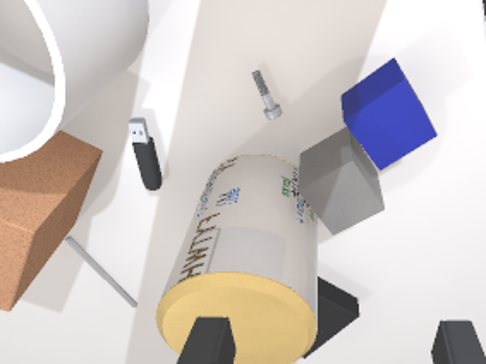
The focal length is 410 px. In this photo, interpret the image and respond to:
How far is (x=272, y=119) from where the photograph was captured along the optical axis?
0.238 meters

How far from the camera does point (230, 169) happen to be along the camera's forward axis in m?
0.249

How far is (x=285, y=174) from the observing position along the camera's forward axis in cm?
24.4

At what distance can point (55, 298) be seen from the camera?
14.16 inches

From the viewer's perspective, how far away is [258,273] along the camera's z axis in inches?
6.76

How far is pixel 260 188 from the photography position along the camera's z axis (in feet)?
0.739

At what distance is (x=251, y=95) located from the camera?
0.243m
